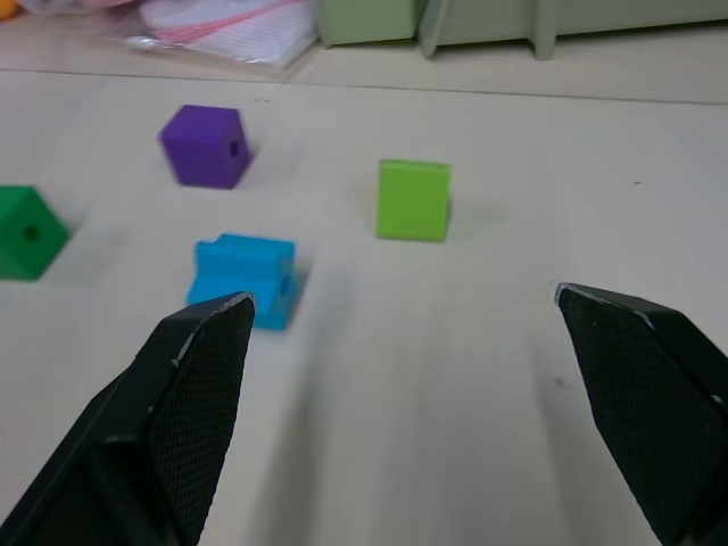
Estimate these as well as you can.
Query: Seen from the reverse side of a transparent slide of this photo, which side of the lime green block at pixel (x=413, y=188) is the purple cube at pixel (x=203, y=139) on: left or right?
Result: right
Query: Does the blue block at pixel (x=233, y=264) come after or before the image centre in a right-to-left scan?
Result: after
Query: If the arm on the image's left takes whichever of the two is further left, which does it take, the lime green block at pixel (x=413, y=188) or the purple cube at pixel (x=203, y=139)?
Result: the purple cube
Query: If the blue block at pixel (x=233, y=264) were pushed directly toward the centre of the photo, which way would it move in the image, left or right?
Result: right
